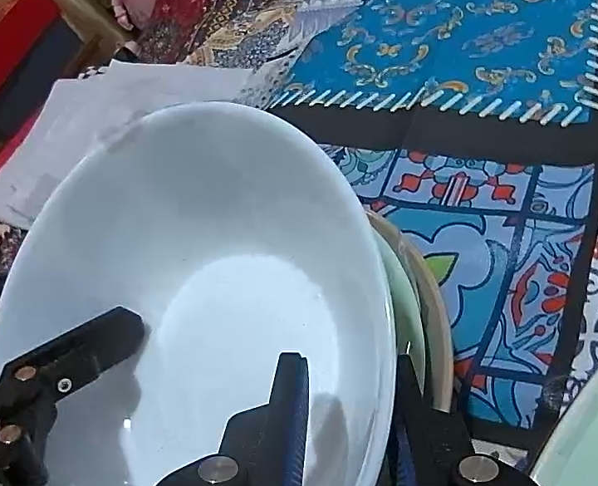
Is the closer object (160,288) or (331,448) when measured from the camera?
(331,448)

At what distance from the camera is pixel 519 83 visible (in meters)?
0.231

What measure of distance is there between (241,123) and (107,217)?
59 mm

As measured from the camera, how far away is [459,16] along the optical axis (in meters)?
0.277

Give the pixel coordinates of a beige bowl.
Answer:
(430,312)

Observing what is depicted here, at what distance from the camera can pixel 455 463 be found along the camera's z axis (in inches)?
2.95

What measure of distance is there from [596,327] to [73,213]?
0.582 ft

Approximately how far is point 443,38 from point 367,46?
1.90 inches

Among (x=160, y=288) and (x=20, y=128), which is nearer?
(x=160, y=288)

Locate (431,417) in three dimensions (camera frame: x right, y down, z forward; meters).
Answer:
(0.024, 0.032, 0.087)

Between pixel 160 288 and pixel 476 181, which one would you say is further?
pixel 476 181

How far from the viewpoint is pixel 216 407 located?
146 mm

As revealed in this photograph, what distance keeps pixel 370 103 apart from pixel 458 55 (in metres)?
0.056

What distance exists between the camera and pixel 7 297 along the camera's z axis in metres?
0.157

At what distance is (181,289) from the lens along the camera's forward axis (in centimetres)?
16.9

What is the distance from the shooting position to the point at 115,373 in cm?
16.4

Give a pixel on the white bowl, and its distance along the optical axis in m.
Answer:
(217, 312), 0.159 m

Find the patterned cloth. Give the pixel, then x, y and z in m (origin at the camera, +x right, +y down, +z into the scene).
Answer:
(516, 22), at (0.122, -0.127, 0.255)

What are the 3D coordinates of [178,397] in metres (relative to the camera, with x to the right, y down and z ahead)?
(-0.038, 0.048, 0.153)

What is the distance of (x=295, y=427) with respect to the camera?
0.092 meters
